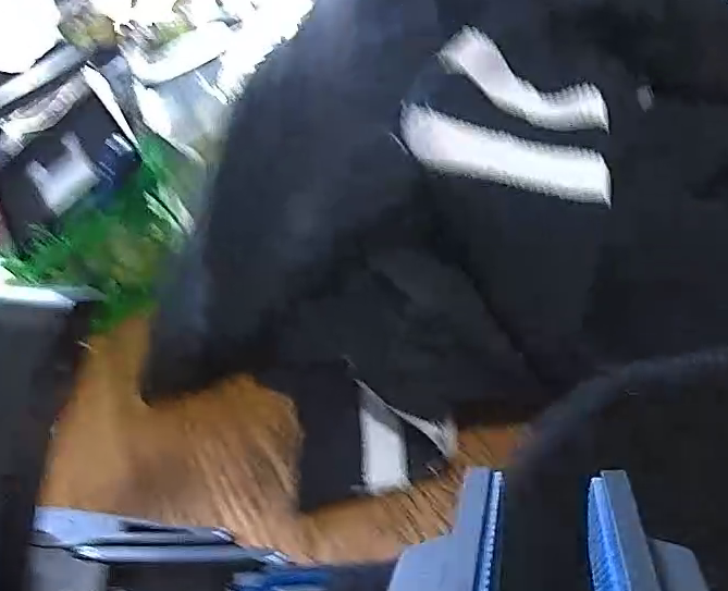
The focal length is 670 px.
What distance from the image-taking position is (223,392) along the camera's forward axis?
350 millimetres

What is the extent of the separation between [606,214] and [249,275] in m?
0.156

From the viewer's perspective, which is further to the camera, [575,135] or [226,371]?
[226,371]

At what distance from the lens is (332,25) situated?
276 millimetres

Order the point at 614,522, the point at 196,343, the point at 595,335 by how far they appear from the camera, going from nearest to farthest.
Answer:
the point at 614,522, the point at 595,335, the point at 196,343

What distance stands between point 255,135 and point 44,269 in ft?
0.664

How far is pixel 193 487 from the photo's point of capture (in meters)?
0.311

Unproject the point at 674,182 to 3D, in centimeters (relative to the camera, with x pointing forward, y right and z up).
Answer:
(23.7, 11.9, 4.5)

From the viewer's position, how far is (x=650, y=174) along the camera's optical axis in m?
0.240

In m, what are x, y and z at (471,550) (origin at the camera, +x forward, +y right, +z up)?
(0.094, 0.015, -0.038)

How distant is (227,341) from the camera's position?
0.314 meters

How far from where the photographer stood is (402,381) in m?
0.267

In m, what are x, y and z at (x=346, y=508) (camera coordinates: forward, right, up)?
(0.263, -0.009, -0.086)

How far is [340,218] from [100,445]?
8.04 inches

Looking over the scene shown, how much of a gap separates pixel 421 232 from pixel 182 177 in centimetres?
20.6

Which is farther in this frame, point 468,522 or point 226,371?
point 226,371

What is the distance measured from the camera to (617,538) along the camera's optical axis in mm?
91

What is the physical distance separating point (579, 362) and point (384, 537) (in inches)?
3.93

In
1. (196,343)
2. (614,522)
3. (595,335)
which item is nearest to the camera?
(614,522)

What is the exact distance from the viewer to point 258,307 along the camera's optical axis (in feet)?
0.974

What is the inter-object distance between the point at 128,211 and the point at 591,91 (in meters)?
0.294

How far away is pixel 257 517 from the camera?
283 millimetres
